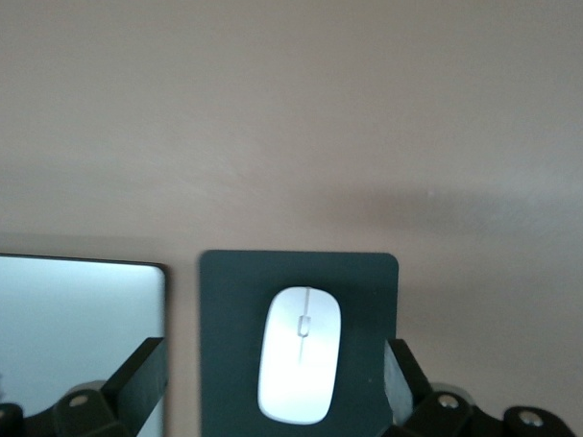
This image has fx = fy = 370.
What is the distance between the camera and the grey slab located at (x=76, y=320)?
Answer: About 30.5 centimeters from the camera.
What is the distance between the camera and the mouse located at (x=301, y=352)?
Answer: About 28.3 centimeters from the camera.
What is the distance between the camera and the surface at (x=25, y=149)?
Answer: About 30.3 centimeters from the camera.
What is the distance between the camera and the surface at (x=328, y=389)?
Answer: About 28.8 centimeters from the camera.
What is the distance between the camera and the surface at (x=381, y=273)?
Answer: About 29.6 centimeters from the camera.
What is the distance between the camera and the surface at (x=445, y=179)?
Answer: About 28.8 centimeters from the camera.
